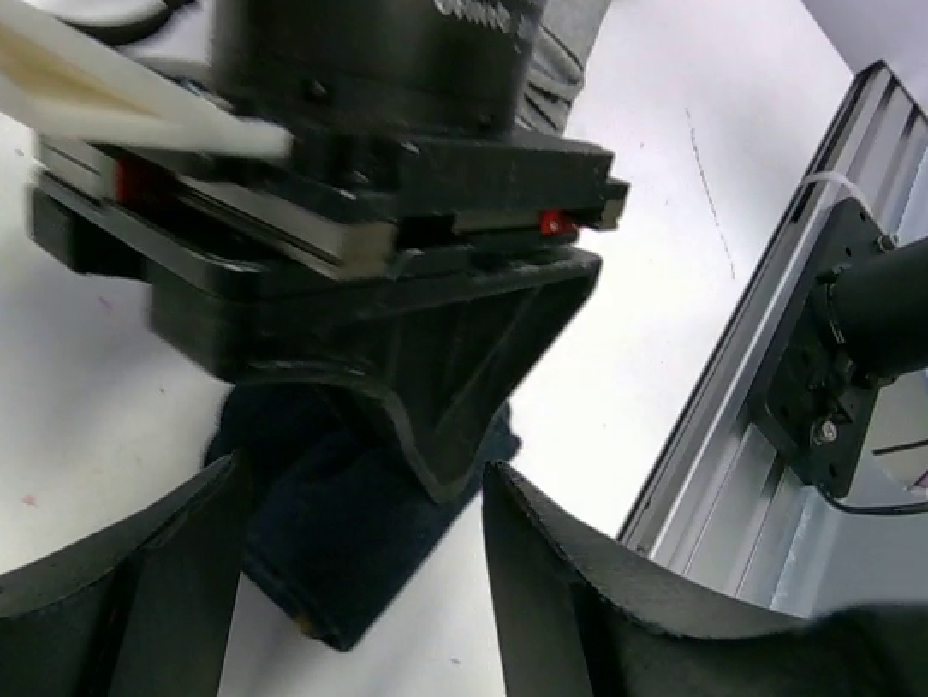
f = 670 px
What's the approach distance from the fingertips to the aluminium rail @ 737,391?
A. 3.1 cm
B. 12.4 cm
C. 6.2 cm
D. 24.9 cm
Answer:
B
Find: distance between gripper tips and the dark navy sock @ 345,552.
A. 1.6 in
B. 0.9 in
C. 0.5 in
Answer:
A
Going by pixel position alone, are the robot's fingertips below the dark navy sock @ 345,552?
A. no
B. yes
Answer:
A
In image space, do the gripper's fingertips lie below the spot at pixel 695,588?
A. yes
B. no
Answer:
B
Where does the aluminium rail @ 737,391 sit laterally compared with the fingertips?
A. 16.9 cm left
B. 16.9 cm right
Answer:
B
